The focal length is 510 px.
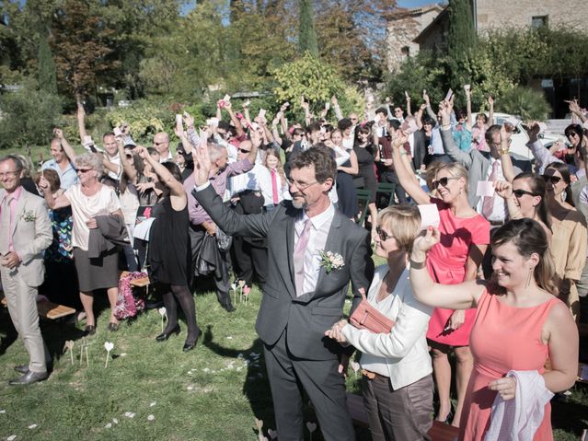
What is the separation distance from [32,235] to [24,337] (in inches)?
43.1

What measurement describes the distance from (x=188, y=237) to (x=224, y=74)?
26.3 m

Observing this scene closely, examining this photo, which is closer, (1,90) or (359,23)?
(1,90)

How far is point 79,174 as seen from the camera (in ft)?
20.5

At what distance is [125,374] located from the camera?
224 inches

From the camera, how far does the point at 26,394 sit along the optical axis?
534cm

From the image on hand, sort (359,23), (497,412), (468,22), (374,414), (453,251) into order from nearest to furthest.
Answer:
1. (497,412)
2. (374,414)
3. (453,251)
4. (468,22)
5. (359,23)

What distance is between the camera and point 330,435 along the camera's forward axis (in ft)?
11.4

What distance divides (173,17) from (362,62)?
53.6 ft

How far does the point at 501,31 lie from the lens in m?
34.3

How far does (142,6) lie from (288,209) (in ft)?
165

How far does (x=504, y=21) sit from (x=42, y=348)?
127 feet

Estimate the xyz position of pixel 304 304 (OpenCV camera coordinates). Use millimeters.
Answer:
(68, 560, 3433)

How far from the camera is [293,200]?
3584 millimetres

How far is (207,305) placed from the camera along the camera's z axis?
7430 mm

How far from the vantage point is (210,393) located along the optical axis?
17.0ft

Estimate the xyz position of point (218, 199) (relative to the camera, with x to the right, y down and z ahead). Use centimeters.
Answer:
(-54, -15, 368)

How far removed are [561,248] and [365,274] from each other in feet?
6.43

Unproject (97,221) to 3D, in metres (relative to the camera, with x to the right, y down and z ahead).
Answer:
(-2.40, 0.01, 6.26)

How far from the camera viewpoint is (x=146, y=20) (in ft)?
155

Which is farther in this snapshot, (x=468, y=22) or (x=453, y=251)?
(x=468, y=22)

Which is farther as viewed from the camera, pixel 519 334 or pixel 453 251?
pixel 453 251

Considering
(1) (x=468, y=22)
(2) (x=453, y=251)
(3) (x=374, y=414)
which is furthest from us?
(1) (x=468, y=22)
